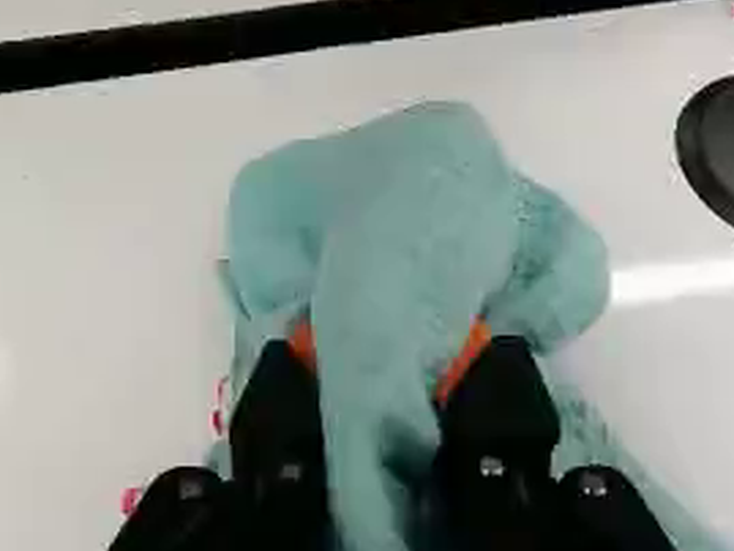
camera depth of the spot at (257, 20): 308 mm
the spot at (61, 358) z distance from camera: 246 mm
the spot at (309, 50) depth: 304 mm
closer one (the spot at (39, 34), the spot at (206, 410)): the spot at (206, 410)
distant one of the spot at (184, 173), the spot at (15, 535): the spot at (184, 173)
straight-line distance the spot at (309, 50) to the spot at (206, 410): 171 mm
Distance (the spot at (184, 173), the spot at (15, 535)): 143 mm
